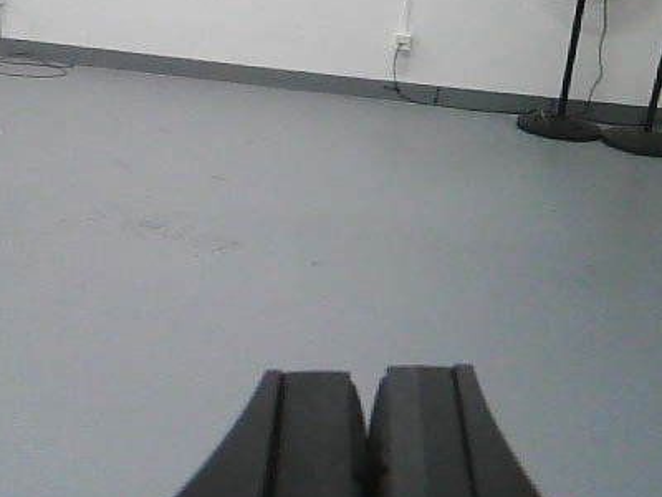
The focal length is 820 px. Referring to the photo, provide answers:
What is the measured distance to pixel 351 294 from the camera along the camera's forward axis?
83.31 inches

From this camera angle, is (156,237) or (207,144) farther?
(207,144)

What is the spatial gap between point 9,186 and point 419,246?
4.202 feet

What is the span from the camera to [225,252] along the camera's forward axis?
7.460 feet

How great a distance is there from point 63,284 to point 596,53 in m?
2.715

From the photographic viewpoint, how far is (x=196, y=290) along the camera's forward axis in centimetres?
206.5

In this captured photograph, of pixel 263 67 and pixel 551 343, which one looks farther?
pixel 263 67

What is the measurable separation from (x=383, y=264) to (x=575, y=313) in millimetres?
533

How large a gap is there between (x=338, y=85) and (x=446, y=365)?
2464 mm

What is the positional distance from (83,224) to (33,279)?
0.352 meters

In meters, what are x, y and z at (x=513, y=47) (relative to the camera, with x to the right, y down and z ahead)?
(0.860, -0.948, 3.802)

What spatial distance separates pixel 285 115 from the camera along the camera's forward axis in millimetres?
3574

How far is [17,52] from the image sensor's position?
4.089 metres

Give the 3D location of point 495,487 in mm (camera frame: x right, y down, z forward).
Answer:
(21, 31, 107)

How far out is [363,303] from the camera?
2074 mm

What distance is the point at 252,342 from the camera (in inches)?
73.34

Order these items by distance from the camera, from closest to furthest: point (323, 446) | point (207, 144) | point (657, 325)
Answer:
point (323, 446) → point (657, 325) → point (207, 144)

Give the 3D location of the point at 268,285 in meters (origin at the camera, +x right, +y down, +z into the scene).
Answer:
(-0.160, 0.096, 2.117)

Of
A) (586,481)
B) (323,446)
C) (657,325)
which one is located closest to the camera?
(323,446)

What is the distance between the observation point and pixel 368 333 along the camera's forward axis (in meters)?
1.938

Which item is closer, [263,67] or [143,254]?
[143,254]

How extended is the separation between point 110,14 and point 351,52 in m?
1.179

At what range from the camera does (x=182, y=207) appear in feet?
8.324
